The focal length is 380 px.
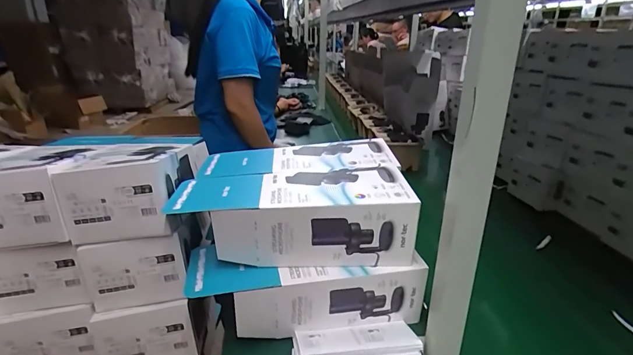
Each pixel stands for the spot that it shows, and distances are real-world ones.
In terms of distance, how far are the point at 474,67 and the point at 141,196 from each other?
47.7 centimetres

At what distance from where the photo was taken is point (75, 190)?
550 millimetres

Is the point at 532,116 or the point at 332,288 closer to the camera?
the point at 332,288

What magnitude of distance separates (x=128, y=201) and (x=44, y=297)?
0.226 metres

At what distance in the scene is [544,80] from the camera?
1055 mm

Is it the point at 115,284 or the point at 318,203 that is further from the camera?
the point at 115,284

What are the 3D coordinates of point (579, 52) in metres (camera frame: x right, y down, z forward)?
(0.633, -0.303, 0.921)

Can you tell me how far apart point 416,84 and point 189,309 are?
3.980 ft

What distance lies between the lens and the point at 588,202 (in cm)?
94.8

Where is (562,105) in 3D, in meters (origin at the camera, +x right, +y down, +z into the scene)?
(0.653, -0.193, 1.015)

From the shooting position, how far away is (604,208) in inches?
35.54

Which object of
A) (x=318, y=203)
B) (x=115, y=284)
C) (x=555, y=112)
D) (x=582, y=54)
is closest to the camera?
(x=318, y=203)

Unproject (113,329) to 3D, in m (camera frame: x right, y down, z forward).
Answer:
(-0.324, 0.242, 0.609)

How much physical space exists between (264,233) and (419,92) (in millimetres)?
1155

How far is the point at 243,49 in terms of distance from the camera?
102.8cm

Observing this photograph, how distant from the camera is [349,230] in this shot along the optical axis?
55.8 cm

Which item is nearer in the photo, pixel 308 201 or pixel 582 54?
pixel 308 201

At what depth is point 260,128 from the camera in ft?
3.636

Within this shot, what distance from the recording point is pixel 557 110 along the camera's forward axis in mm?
1030

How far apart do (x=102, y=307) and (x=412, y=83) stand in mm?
1284

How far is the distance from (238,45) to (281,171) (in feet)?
1.665

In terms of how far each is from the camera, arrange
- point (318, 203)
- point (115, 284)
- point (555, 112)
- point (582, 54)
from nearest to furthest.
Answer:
1. point (318, 203)
2. point (115, 284)
3. point (582, 54)
4. point (555, 112)

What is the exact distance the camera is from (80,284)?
23.73 inches
